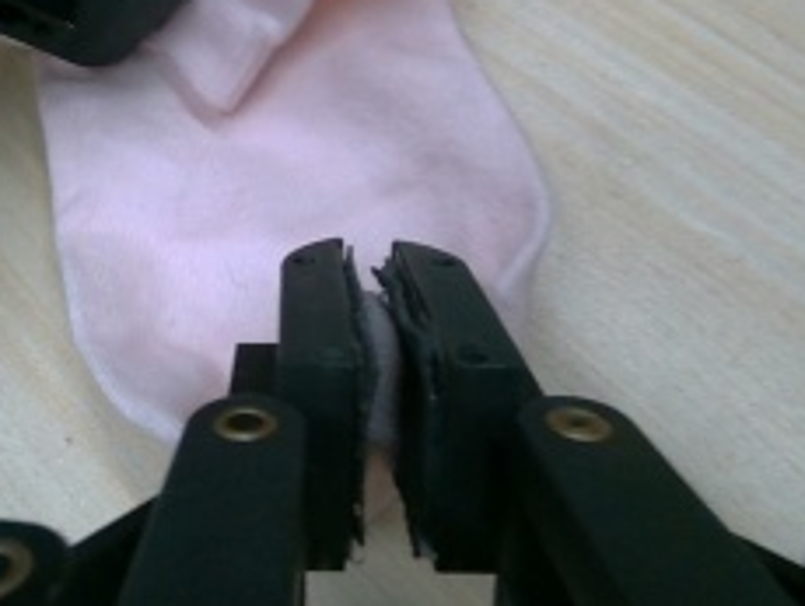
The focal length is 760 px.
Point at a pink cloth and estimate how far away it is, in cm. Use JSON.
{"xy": [302, 124], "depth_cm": 12.2}
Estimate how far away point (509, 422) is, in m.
0.070
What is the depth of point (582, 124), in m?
0.128
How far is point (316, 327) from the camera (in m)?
0.077
